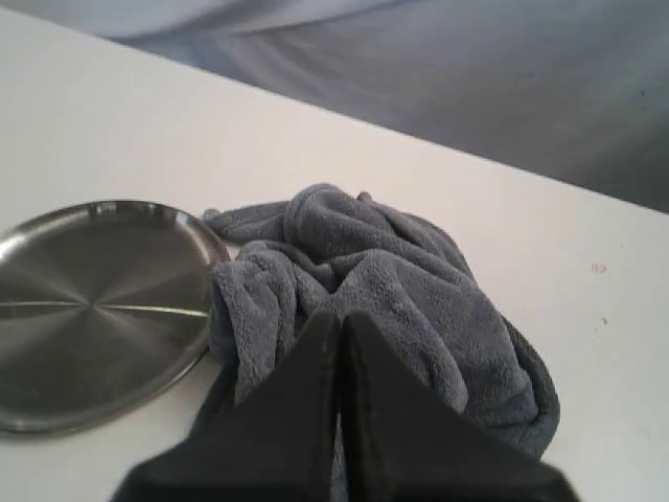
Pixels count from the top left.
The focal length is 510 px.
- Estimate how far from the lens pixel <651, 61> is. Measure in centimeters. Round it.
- Approx. 102 centimeters
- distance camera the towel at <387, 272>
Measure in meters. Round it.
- Approx. 0.41 meters
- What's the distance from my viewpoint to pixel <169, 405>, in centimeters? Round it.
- Approx. 42 centimeters
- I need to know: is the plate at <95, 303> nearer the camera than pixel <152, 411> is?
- No
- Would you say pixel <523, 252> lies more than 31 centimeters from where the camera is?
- Yes
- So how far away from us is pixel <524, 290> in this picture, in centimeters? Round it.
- Approx. 53 centimeters
